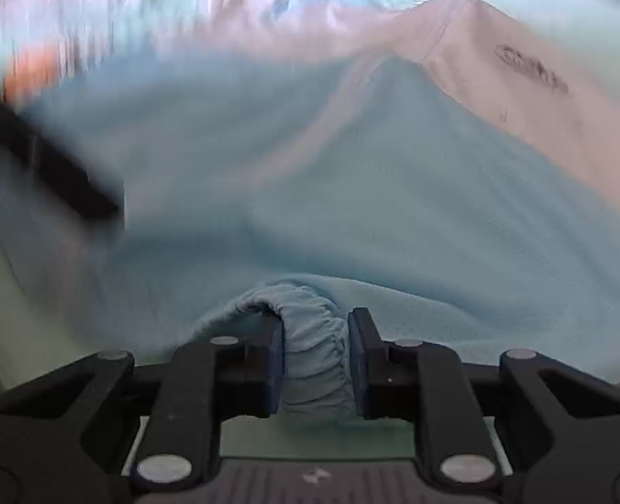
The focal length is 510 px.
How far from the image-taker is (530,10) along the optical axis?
2.141 ft

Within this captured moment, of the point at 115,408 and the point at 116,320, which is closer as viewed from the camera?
the point at 115,408

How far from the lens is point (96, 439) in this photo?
0.067 meters

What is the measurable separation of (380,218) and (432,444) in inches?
8.81

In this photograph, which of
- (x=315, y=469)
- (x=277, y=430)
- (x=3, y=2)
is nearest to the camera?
(x=315, y=469)

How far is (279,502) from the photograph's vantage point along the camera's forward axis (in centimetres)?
5.4

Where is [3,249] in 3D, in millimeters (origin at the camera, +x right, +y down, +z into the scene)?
(-178, 3, 264)

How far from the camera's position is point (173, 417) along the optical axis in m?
0.071

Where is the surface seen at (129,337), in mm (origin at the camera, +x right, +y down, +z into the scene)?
(-81, 40, 223)

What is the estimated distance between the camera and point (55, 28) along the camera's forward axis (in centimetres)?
53.2

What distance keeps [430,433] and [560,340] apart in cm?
17.3

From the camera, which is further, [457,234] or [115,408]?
[457,234]

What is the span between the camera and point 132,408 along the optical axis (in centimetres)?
8.4

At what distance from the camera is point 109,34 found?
1.716 feet

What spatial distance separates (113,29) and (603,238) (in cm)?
54.5

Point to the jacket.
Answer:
[387,188]

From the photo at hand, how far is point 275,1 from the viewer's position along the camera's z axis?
569 mm
